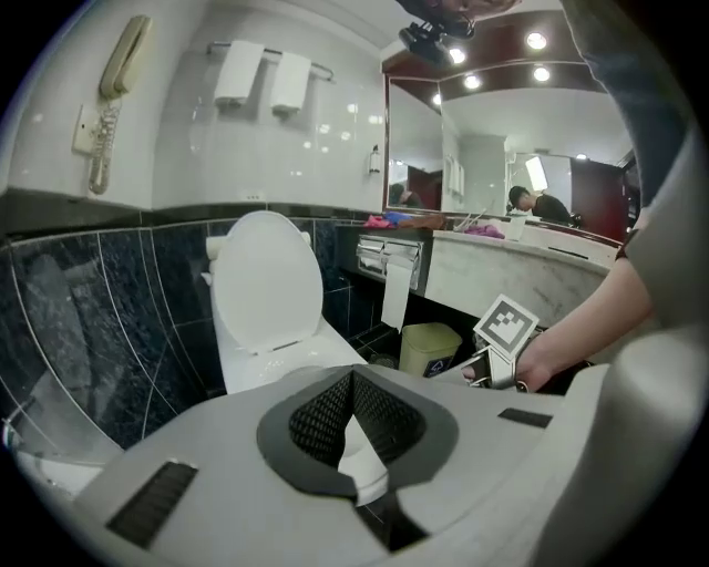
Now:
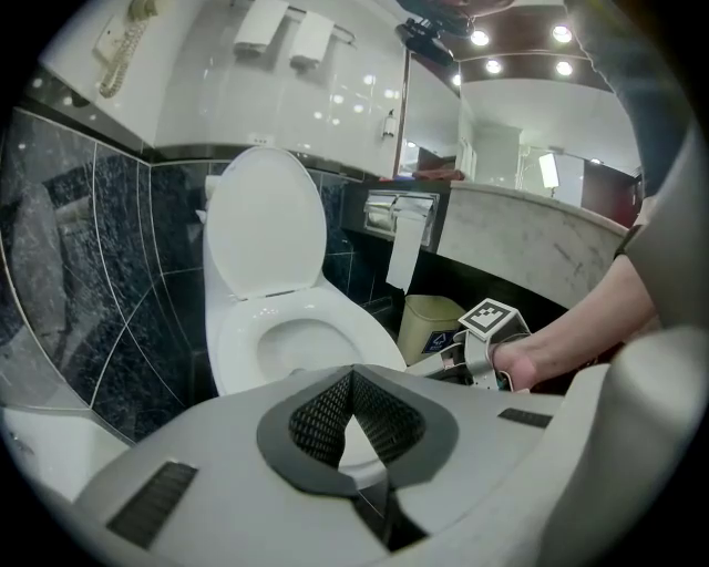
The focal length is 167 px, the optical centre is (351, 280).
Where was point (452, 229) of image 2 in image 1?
[437, 276]
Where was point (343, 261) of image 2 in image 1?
[342, 296]
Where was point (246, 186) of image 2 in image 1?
[245, 253]
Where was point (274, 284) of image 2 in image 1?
[279, 336]
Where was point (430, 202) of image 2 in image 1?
[415, 249]
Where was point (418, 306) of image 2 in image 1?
[414, 338]
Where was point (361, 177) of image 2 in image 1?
[352, 217]
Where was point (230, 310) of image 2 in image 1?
[244, 367]
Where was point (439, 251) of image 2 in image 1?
[426, 295]
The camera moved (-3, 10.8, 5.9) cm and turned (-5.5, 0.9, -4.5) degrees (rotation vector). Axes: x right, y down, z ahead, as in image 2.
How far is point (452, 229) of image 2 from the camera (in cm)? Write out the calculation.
In image 1: (437, 276)
Lens distortion: too large to triangulate
Depth by eye ~ 43.4 cm
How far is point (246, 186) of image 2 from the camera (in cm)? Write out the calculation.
In image 1: (245, 253)
Lens distortion: too large to triangulate
Depth by eye ~ 37.9 cm
